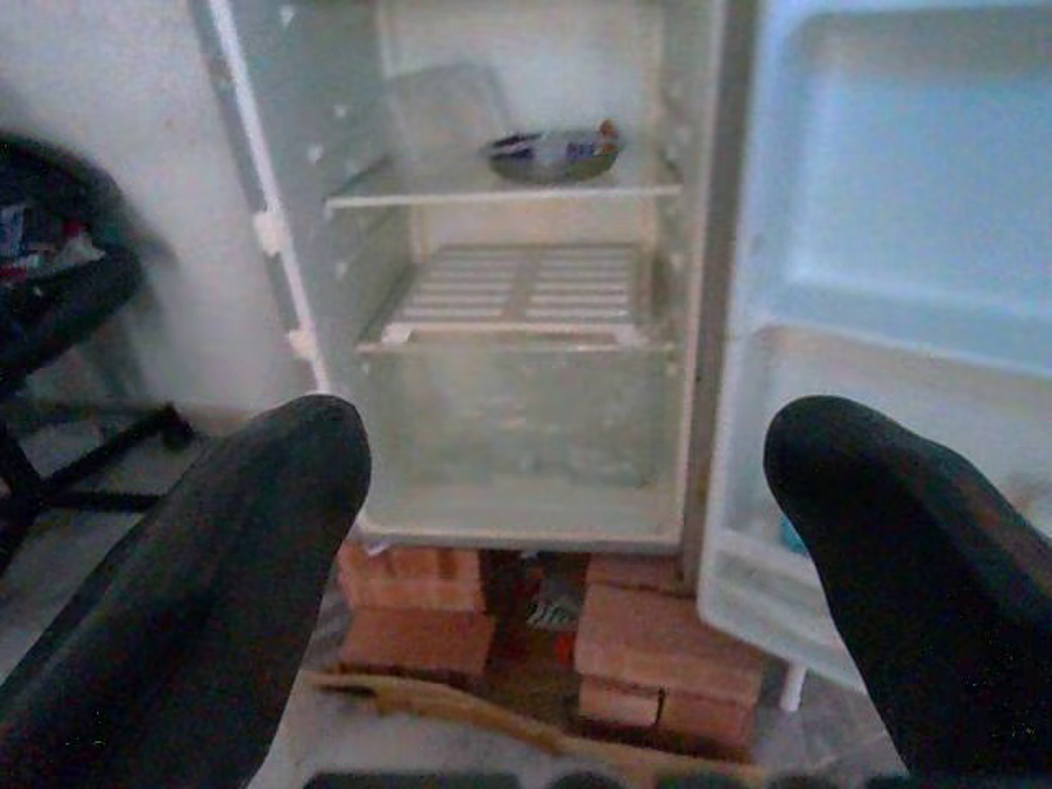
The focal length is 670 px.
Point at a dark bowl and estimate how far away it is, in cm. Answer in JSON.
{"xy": [551, 155], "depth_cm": 69.1}
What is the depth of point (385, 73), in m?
0.826
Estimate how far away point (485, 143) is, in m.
0.862
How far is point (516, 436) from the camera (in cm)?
87.4
